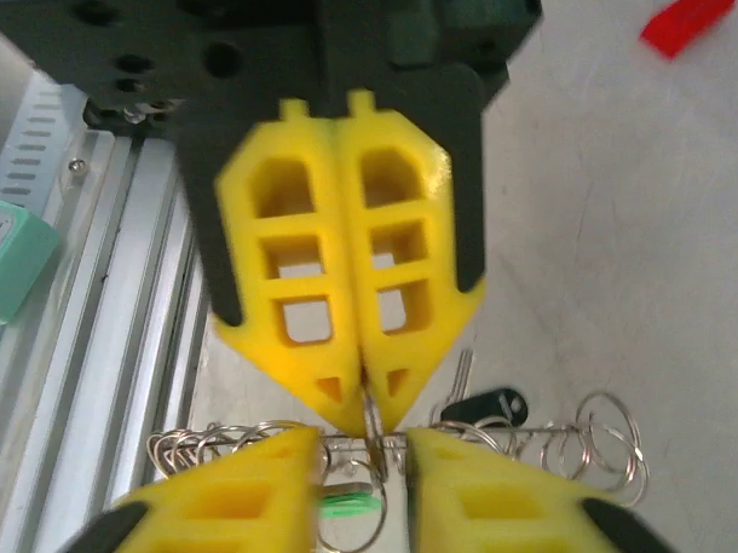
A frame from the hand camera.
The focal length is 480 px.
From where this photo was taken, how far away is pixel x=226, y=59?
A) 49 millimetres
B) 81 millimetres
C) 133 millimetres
B
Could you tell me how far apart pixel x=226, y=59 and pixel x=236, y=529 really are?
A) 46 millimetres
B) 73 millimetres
B
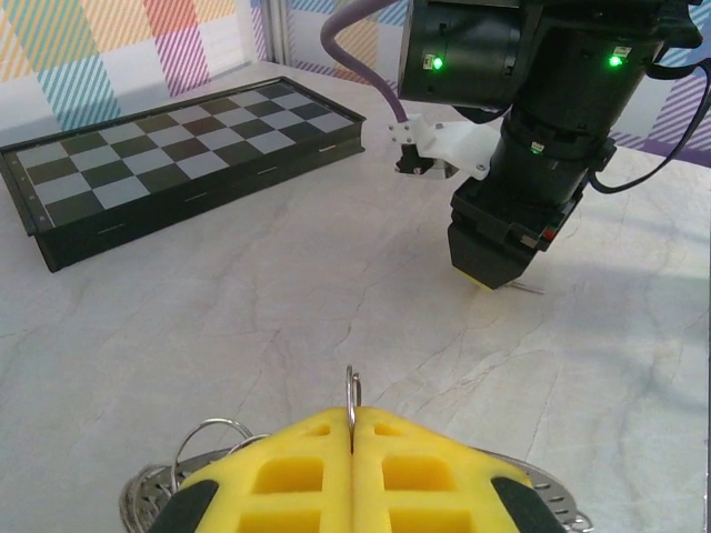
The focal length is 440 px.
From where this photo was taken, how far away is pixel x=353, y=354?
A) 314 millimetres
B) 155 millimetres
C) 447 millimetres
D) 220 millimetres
A
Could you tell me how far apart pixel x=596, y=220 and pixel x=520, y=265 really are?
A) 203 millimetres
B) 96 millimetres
A
